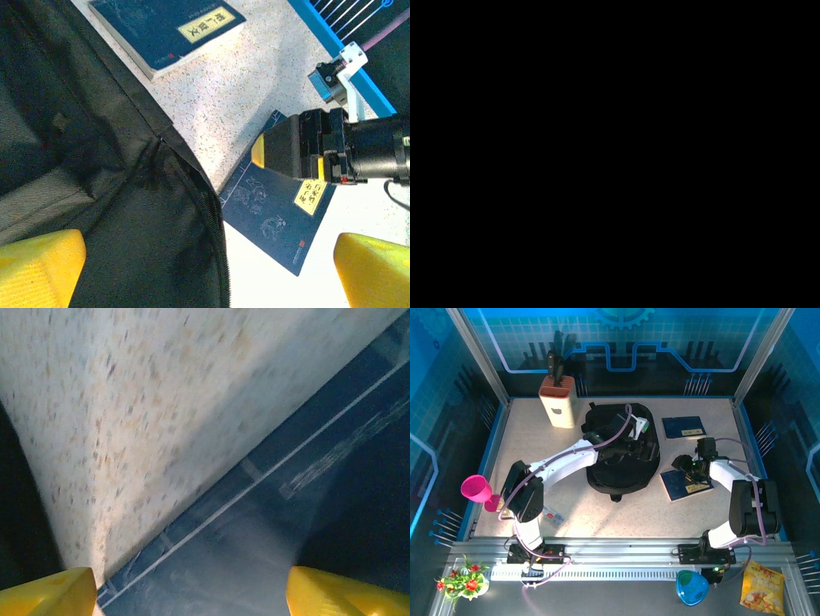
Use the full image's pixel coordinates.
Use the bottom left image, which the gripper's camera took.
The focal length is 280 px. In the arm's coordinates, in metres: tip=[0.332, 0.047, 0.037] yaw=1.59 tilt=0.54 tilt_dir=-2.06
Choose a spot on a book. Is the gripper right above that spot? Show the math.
Book: pixel (242, 554)
Spot straight below the gripper: (217, 552)
Error right in the image ≈ 0.010 m
Error up in the image ≈ 0.001 m
Image right, in the arm's axes = (cos(yaw), sin(yaw)) = (cos(1.59), sin(1.59)) = (-0.019, 1.000)
Image up, in the arm's axes = (-sin(yaw), cos(yaw)) = (-1.000, -0.019)
Move = error right × image right + error up × image up = 0.010 × (-0.019, 1.000) + 0.001 × (-1.000, -0.019) = (-0.001, 0.010) m
New position = tip + move = (0.332, 0.047) + (-0.001, 0.010) = (0.331, 0.057) m
Length of the move = √((-0.001)² + 0.010²) = 0.010 m
Lined up (within 0.02 m)? 0.010 < 0.02, so yes
